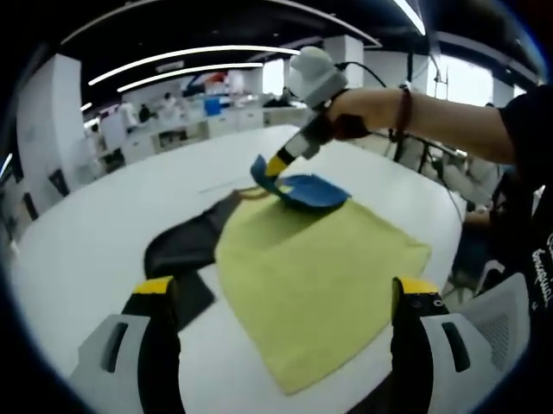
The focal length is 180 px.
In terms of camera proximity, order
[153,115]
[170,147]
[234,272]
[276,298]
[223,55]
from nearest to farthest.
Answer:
[276,298] < [234,272] < [170,147] < [153,115] < [223,55]

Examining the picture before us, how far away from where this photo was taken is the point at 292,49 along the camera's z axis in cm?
447.0

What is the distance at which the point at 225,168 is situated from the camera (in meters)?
0.612

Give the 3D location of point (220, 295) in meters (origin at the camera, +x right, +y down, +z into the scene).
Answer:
(-0.093, 0.138, 0.238)

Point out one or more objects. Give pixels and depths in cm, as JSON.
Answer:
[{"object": "soft yellow T-shirt", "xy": [315, 276], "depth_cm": 26.8}]

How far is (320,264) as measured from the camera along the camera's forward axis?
0.939 feet

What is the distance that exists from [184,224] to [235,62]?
7.220 m

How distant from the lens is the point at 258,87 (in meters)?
5.782

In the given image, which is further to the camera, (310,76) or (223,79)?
(223,79)

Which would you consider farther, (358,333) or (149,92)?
(149,92)

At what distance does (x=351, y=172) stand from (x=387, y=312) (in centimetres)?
46.9

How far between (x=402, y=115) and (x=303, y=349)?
304 millimetres

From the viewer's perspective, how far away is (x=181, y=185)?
522 millimetres

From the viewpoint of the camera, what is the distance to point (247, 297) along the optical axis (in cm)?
23.8

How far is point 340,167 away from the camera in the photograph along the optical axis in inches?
23.92

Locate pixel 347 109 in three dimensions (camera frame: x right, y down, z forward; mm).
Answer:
(79, -114, 194)

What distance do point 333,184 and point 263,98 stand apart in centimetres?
420.5

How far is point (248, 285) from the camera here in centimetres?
25.4
